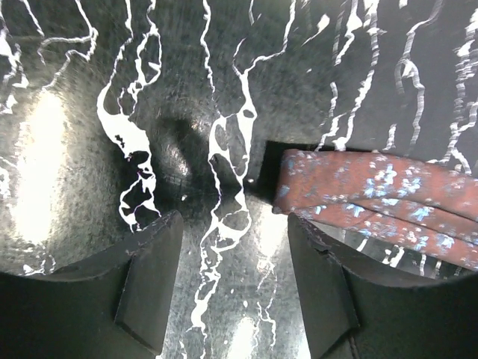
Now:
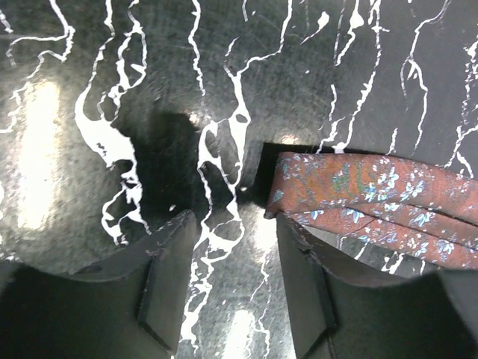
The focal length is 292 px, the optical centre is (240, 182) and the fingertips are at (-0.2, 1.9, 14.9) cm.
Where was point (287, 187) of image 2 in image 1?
[292, 182]
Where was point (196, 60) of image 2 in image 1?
[207, 59]
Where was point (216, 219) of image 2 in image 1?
[225, 209]
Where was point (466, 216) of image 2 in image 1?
[464, 211]
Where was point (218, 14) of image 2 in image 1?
[227, 17]
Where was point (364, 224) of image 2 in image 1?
[364, 218]
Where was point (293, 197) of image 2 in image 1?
[298, 192]
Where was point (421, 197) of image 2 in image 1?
[419, 192]
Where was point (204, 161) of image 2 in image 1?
[214, 153]
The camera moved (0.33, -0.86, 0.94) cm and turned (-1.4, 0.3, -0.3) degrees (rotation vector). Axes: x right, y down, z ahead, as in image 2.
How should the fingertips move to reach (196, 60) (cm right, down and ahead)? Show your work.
Match in image 1: (207, 59)
Lens distortion: small
Without the rotation = (207, 59) rotated by (1.4, -0.3, 0.3) degrees = (206, 50)
Parallax in x = 206 - 196 = 10 px
Pixels from centre = 206 - 240 = -34 px
Depth = (focal length * move right - pixels from centre * move ahead) / parallax = (292 * 0.33 - (-34) * 0.94) / 10 = (96.36 - (-31.96)) / 10 = 128.32 / 10 = 12.8 cm
Right of the camera = (x - centre x) * depth / focal length = (196 - 240) * 12.8 / 292 = -1.9 cm
Down from the camera = (y - centre y) * depth / focal length = (60 - 182) * 12.8 / 292 = -5.3 cm
From the fingertips = (right, down, depth) - fingertips = (-1.9, -5.3, 12.8) - (-0.2, 1.9, 14.9) = (-1.7, -7.2, -2.1) cm
If I closed now, would that point be between the fingertips? no
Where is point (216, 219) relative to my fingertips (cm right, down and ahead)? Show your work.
Match in image 1: (225, 209)
Lens distortion: small
Without the rotation = (225, 209) rotated by (1.4, -0.3, 0.3) degrees = (223, 202)
Parallax in y = 202 - 219 = -17 px
Pixels from centre = 202 - 182 = 20 px
Depth = (focal length * move down - pixels from centre * move ahead) / parallax = (292 * (-0.86) - 20 * 0.94) / (-17) = (-251.12 - 18.8) / (-17) = -269.92 / (-17) = 15.9 cm
Right of the camera = (x - centre x) * depth / focal length = (216 - 240) * 15.9 / 292 = -1.3 cm
Down from the camera = (y - centre y) * depth / focal length = (219 - 182) * 15.9 / 292 = 2.0 cm
From the fingertips = (right, down, depth) - fingertips = (-1.3, 2.0, 15.9) - (-0.2, 1.9, 14.9) = (-1.1, 0.1, 1.0) cm
If I closed now, would that point be between the fingertips? maybe
